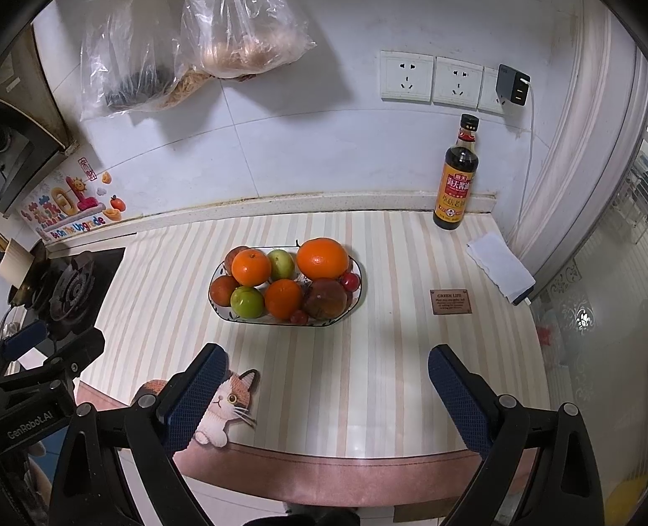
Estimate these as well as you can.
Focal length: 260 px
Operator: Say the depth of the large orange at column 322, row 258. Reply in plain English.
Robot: I'd estimate 400 millimeters.
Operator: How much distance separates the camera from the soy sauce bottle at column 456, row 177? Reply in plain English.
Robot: Roughly 402 millimeters from the viewpoint.
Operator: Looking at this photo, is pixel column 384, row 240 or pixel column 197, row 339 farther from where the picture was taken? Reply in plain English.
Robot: pixel column 384, row 240
